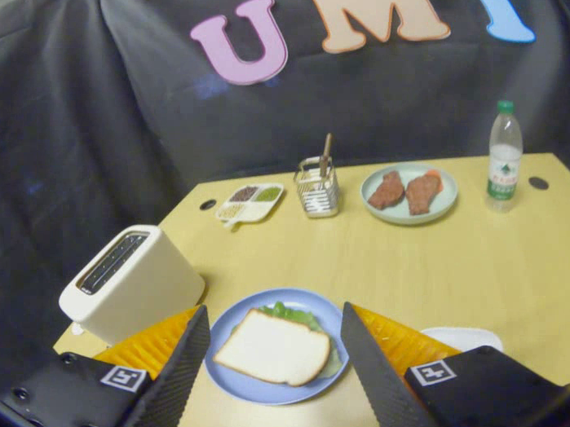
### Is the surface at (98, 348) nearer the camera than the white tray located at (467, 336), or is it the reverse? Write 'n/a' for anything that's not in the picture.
white tray located at (467, 336)

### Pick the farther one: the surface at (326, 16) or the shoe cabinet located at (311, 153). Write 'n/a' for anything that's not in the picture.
n/a

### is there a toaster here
yes

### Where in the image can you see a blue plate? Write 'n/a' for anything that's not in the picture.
(271, 392)

